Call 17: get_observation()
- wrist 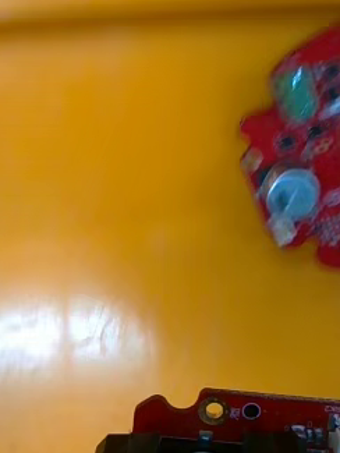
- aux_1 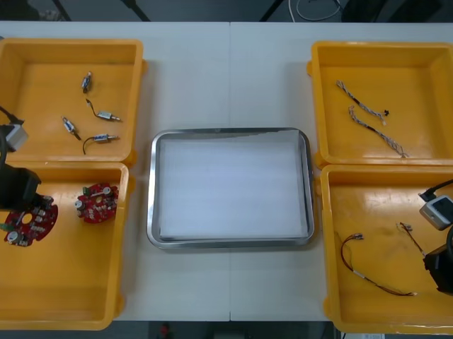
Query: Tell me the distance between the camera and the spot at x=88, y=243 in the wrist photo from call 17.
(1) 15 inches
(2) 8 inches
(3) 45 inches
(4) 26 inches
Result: (2) 8 inches
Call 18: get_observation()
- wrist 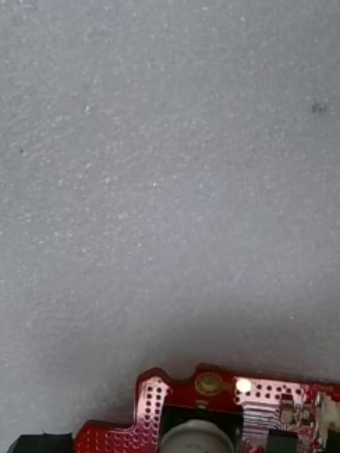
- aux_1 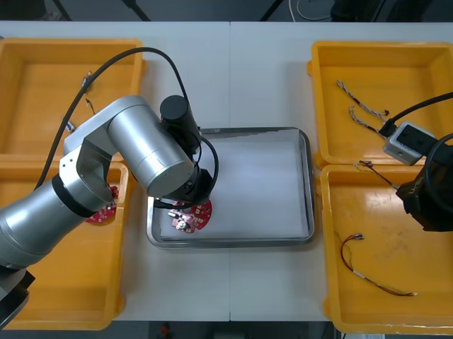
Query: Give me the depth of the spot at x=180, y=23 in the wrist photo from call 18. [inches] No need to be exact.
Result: 4 inches
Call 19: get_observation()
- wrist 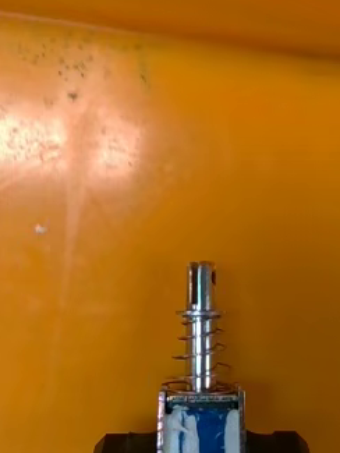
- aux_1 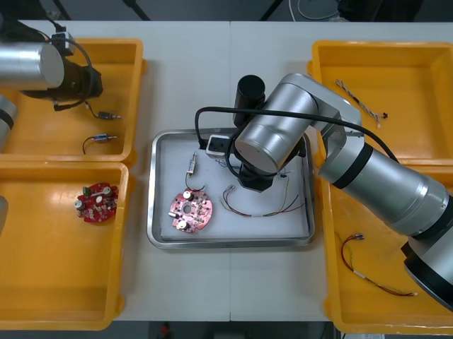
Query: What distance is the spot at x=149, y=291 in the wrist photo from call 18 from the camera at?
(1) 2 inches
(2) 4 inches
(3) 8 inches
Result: (2) 4 inches
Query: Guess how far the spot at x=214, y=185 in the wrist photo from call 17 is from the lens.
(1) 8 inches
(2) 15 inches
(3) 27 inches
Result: (1) 8 inches
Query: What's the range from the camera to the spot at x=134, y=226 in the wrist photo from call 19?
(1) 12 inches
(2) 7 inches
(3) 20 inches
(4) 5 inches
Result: (4) 5 inches
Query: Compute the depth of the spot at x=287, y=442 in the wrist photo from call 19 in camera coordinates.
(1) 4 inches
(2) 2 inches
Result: (1) 4 inches
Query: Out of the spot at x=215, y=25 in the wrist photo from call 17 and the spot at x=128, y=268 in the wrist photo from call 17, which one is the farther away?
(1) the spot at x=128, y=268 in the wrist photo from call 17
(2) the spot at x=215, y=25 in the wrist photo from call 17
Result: (1) the spot at x=128, y=268 in the wrist photo from call 17
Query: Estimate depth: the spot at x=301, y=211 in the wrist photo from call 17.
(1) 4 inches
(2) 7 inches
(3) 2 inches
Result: (2) 7 inches
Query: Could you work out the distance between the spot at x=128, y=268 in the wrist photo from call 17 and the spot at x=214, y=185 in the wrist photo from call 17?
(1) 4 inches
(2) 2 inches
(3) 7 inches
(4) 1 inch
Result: (2) 2 inches
